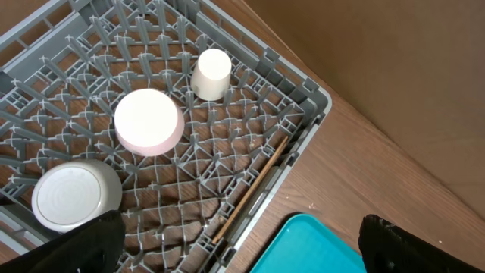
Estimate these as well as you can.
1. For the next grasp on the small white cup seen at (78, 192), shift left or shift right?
left
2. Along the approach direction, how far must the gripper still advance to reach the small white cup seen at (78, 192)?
0.209 meters
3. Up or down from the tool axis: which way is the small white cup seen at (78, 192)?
down
